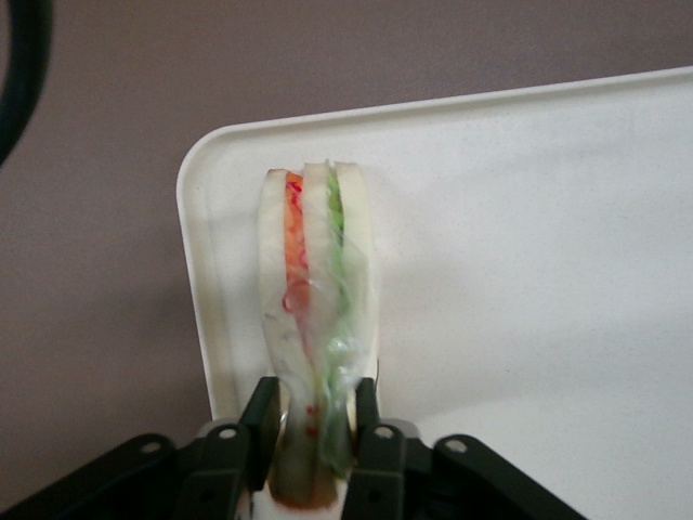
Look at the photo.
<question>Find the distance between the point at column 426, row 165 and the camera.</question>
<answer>roughly 21.7 cm</answer>
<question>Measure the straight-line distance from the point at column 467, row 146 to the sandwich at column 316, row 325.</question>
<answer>roughly 12.9 cm</answer>
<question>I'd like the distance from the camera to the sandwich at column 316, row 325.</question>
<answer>roughly 14.7 cm</answer>
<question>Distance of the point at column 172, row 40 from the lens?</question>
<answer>roughly 22.0 cm</answer>
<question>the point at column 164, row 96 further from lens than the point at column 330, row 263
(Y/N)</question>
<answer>Y</answer>
